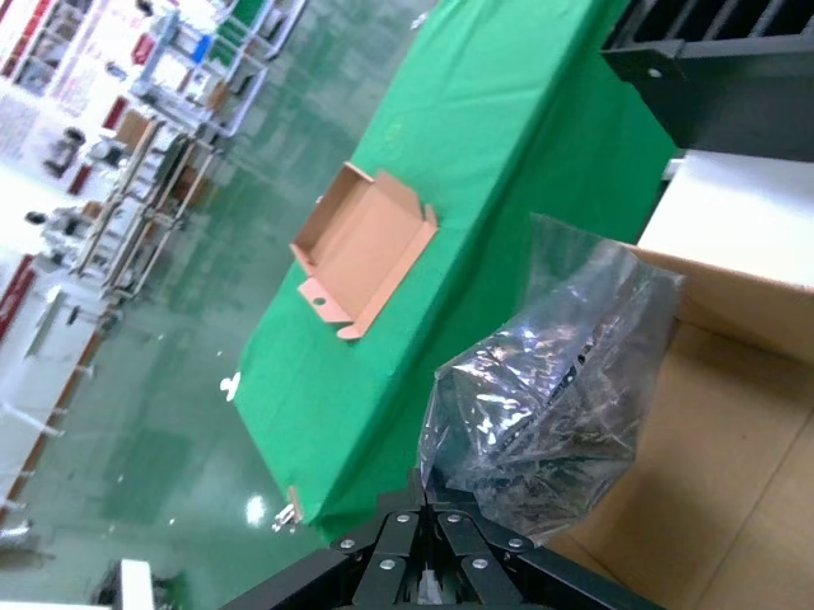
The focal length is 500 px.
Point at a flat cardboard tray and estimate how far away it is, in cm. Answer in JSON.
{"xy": [363, 249], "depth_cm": 99.0}
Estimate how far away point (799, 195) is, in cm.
44.4
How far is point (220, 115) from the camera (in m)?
6.655
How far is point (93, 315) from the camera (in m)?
7.153
